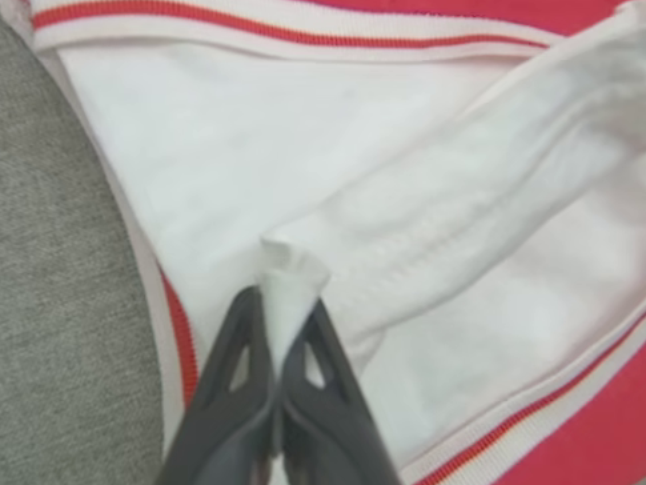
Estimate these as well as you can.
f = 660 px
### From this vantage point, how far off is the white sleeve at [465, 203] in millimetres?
138

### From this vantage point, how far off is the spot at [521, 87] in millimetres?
142

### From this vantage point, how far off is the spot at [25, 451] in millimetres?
137

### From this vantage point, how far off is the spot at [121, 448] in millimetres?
144

